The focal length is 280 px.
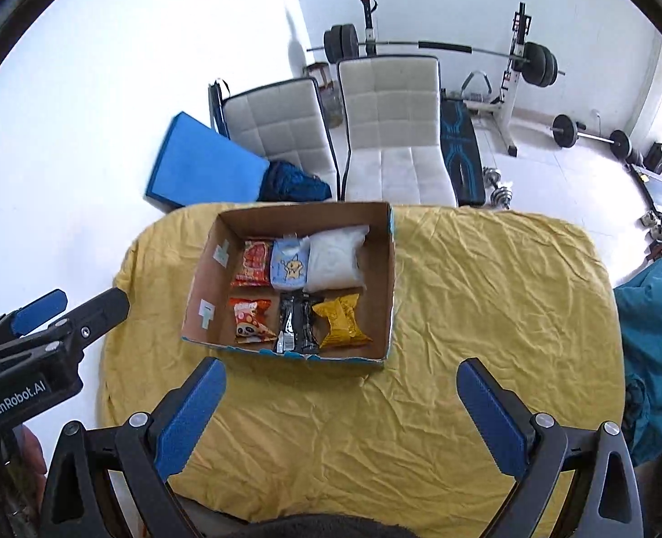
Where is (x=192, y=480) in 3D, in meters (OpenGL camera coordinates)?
(-0.266, -0.393, -0.364)

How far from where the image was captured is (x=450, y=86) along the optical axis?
1.621 m

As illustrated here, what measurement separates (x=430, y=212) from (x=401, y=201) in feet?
1.401

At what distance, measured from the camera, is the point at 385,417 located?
14.93 inches

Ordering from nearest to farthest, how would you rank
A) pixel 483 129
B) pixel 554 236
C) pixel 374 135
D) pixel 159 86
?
pixel 554 236 → pixel 159 86 → pixel 374 135 → pixel 483 129

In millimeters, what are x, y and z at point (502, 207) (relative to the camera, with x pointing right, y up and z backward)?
(916, 342, -1270)

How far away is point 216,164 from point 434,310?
2.495 ft

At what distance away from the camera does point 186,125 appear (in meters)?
0.676

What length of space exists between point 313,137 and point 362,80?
28.8 centimetres

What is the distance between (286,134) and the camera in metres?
0.940

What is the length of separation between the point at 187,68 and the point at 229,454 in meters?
1.064

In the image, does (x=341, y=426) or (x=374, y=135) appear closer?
(x=341, y=426)

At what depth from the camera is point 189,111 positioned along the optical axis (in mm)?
728

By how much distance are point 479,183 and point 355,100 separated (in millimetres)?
796

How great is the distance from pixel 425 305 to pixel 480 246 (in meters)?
0.163

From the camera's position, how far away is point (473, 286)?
1.473 ft

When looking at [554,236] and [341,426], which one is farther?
[554,236]

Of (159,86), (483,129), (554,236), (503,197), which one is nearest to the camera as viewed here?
(554,236)

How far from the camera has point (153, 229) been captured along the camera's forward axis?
2.074ft

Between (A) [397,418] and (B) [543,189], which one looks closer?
(A) [397,418]

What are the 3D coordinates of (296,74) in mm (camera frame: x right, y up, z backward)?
(-232, 1253, -1475)

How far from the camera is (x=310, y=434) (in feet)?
1.280

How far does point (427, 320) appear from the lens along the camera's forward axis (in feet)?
1.449
